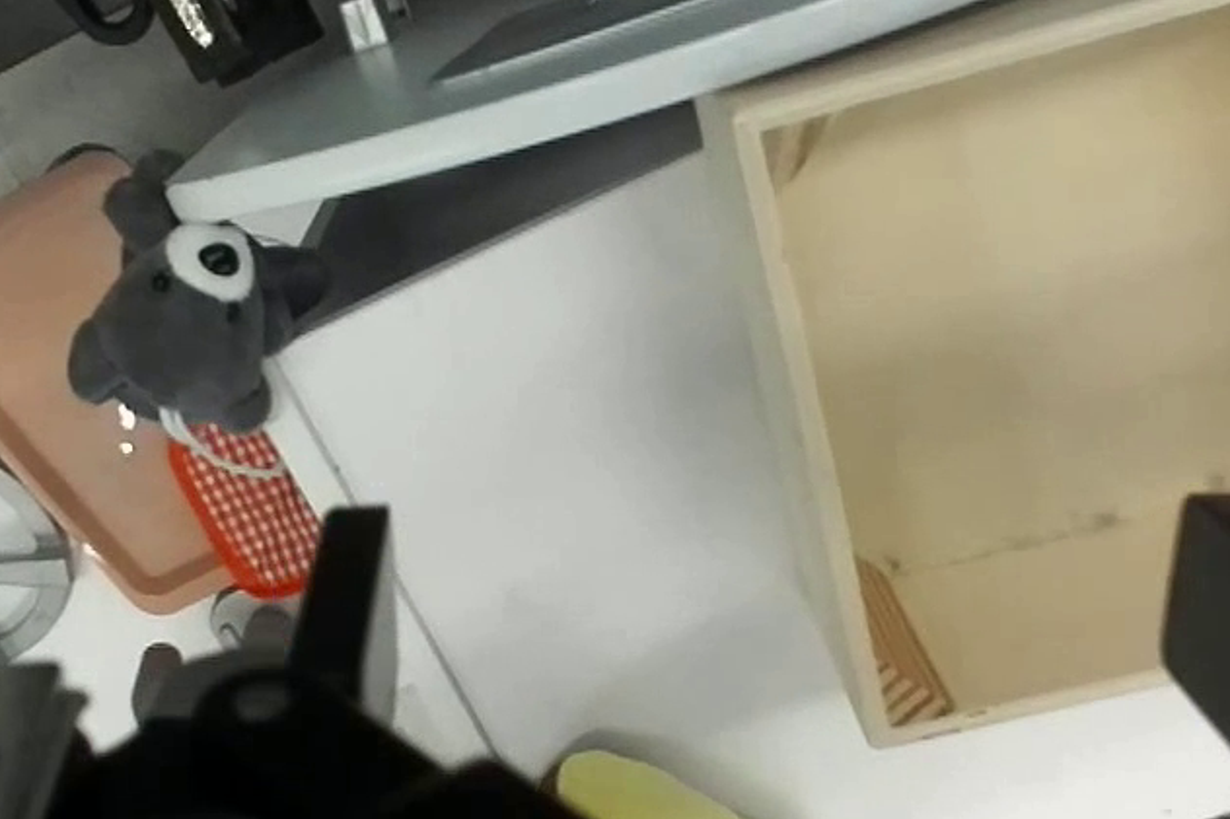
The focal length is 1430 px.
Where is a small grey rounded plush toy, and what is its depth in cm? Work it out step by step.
Location: (209, 300)
Edges: (168, 421), (221, 224)
Size in the image = √((221 - 168)² + (421 - 224)²) = 204 px
Physical size ≈ 4.2 cm
Depth = focal length × physical size / size in the image = 1430 × 4.2 / 204 = 29.4 cm
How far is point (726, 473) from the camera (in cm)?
33.1
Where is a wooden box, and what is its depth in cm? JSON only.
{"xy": [1125, 213], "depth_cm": 30.5}
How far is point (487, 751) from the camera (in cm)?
35.4
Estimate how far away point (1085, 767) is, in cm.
36.0
